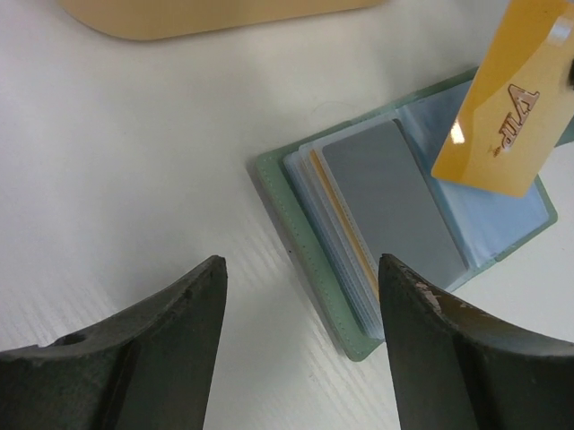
(1) Distance of the surface at (391, 31) from camera < 50 centimeters? Return a boolean.
Solution: True
(2) Compute the depth of the surface at (405, 71) in camera coordinates.
Solution: Approx. 21.4 centimeters
(3) How much distance separates the camera from the surface at (143, 322)?
Solution: Approx. 8.6 centimeters
(4) distance from camera to the surface at (560, 279)?
Solution: Approx. 22.4 centimeters
